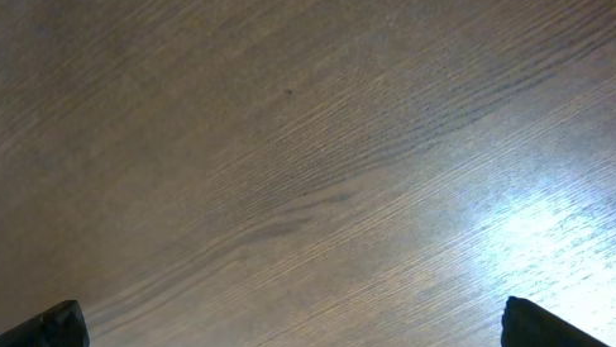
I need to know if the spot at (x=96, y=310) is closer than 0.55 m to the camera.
Yes
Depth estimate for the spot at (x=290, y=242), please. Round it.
Approximately 0.33 m
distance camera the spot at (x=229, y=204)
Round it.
Approximately 0.32 m
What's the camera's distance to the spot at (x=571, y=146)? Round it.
Approximately 0.31 m
